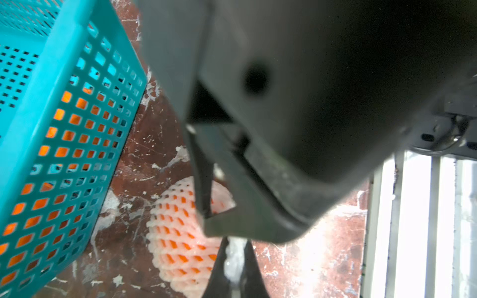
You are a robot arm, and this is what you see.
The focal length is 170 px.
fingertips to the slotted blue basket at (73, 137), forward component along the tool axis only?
To be level with the slotted blue basket at (73, 137), the gripper must still advance 1.7 inches.

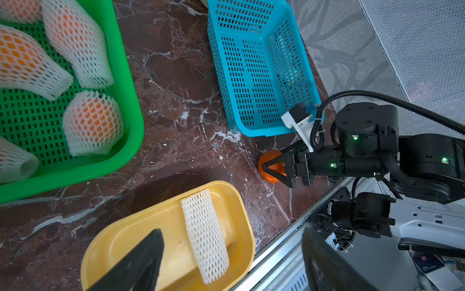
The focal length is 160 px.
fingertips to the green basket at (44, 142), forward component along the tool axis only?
To be level with the green basket at (44, 142), the gripper must still advance 6.8 inches.

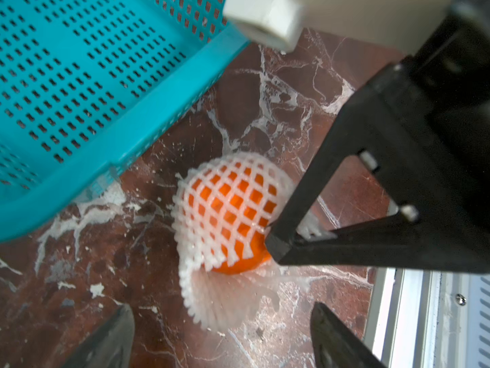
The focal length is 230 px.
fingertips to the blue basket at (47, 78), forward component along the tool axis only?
To be level with the blue basket at (47, 78), the gripper must still advance 6.9 inches.

